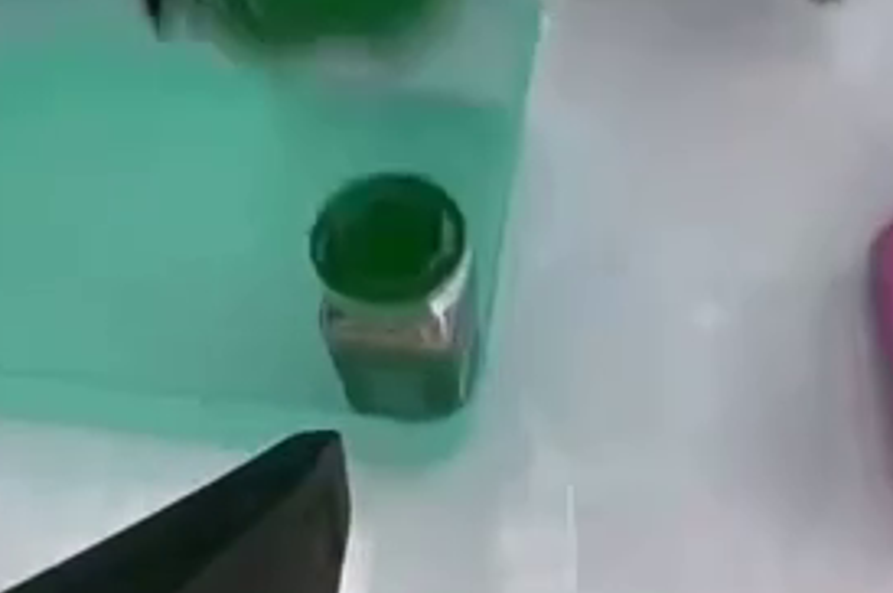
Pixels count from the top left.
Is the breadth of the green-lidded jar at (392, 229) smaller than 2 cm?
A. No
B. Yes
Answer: A. No
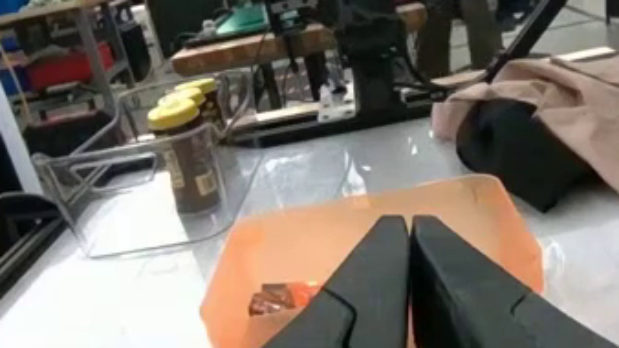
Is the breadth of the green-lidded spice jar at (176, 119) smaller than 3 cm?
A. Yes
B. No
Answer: B. No
